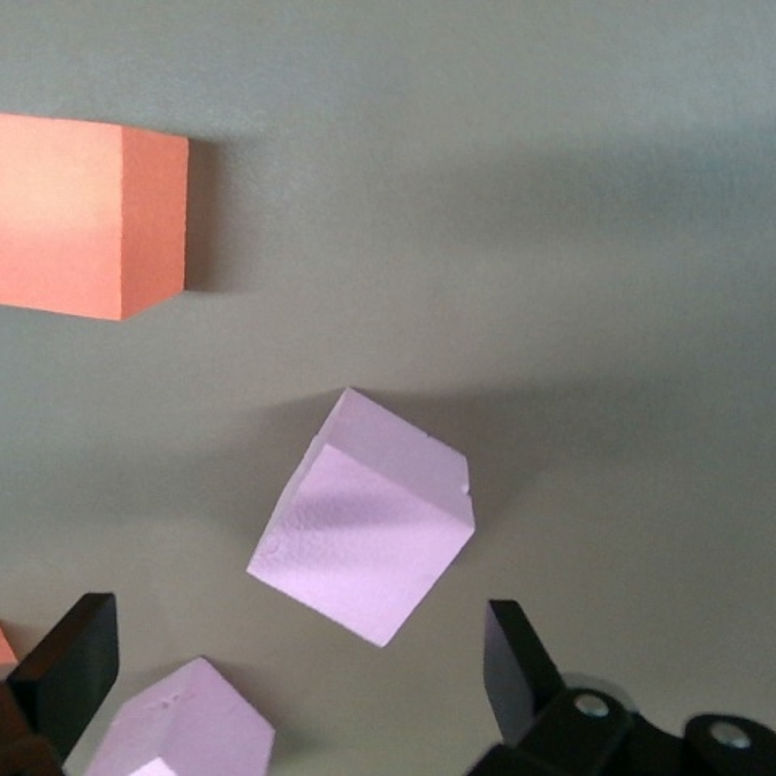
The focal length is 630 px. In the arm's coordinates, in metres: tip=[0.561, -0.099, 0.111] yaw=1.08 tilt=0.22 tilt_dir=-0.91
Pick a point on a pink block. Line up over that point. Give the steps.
Pink block: at (371, 521)
Going straight down, the gripper lands at: (326, 527)
Offset right in the picture ≈ 0.016 m
Offset up in the picture ≈ 0.003 m
Picture right, in the arm's axes = (cos(yaw), sin(yaw)) = (cos(1.08), sin(1.08)) = (0.471, 0.882)
Picture up, in the arm's axes = (-sin(yaw), cos(yaw)) = (-0.882, 0.471)
Move = offset right × picture right + offset up × picture up = 0.016 × (0.471, 0.882) + 0.003 × (-0.882, 0.471) = (0.005, 0.016) m
Goal = tip + move = (0.561, -0.099) + (0.005, 0.016) = (0.566, -0.083) m
Length of the move = √(0.005² + 0.016²) = 0.017 m
Lined up before moving (within 0.02 m)? 0.017 < 0.02, so yes
